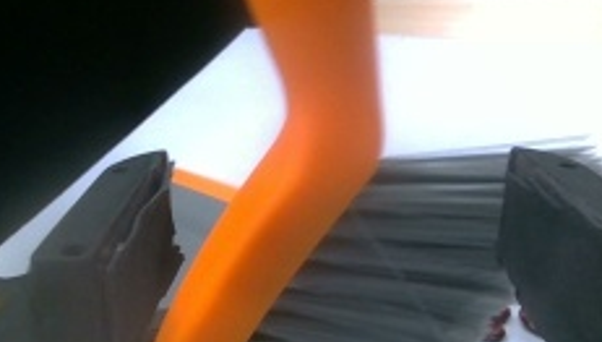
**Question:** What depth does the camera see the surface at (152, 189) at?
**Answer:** 9.6 centimeters

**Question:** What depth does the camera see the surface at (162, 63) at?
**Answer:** 98.7 centimeters

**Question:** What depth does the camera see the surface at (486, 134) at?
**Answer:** 33.2 centimeters

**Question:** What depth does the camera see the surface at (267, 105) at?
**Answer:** 45.1 centimeters

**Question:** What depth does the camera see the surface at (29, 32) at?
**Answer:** 84.1 centimeters

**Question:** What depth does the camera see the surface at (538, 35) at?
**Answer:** 41.3 centimeters

